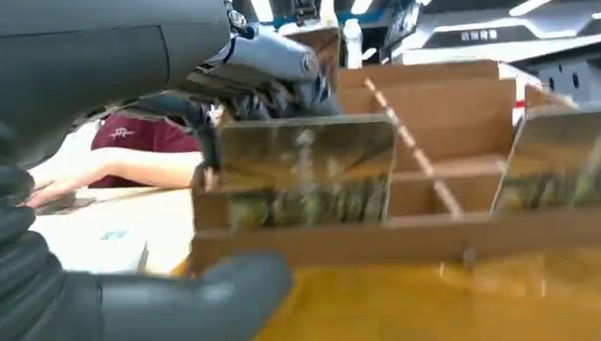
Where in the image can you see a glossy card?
(302, 170)

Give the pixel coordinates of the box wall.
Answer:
(428, 233)

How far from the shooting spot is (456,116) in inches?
10.85

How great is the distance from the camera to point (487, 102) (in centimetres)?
27.5

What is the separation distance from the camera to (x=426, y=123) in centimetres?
27.5

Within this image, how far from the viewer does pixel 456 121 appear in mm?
277

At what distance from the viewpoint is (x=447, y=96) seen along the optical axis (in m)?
0.271

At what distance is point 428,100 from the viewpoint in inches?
10.66
